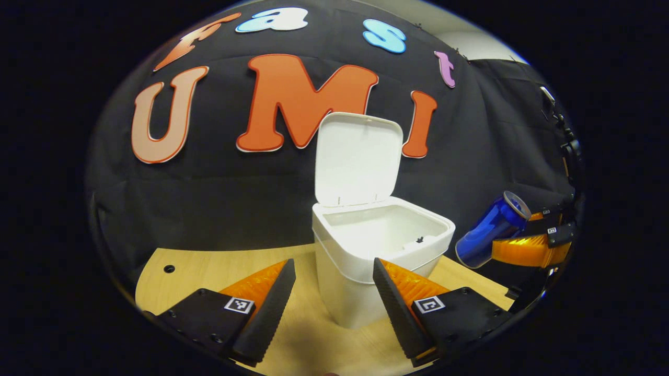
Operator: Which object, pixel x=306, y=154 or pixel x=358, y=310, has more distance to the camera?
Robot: pixel x=306, y=154
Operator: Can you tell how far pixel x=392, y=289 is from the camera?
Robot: 8.9 cm
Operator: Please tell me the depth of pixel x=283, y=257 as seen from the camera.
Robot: 51.4 cm
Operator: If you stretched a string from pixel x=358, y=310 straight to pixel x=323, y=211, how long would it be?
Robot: 20.6 cm
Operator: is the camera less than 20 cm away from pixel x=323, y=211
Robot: no
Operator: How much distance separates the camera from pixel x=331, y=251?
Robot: 21.1 cm
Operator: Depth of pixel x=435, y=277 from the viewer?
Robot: 39.0 cm
